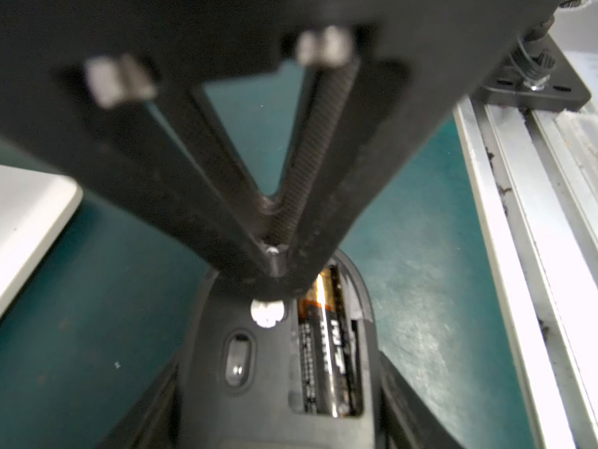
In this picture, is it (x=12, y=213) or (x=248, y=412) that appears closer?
(x=248, y=412)

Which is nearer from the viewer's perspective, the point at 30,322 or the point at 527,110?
the point at 30,322

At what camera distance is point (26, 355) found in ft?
0.31

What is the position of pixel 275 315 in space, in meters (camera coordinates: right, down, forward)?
(-0.007, 0.024, 0.076)

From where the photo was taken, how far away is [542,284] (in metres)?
0.13

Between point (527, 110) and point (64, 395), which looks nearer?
point (64, 395)

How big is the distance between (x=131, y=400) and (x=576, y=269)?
19.1 cm

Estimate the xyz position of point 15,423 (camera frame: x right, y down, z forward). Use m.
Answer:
(-0.095, 0.063, 0.084)

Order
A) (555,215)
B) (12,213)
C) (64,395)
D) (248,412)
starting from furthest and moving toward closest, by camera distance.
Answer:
1. (555,215)
2. (12,213)
3. (64,395)
4. (248,412)

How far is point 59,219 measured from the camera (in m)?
0.11

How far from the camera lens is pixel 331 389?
69mm

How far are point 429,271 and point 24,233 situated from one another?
0.595ft

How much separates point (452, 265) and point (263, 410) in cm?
10.2

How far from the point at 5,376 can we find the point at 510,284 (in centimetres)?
20.3

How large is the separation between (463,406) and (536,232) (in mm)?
90

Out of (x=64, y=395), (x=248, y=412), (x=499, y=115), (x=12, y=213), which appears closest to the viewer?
(x=248, y=412)

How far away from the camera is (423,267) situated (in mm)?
124

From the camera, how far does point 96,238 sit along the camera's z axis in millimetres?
119

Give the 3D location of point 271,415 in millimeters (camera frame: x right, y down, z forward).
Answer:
(-7, 44, 66)

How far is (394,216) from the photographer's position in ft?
0.45

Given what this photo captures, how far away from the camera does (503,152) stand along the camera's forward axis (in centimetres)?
16.6

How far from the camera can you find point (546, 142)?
6.78 inches
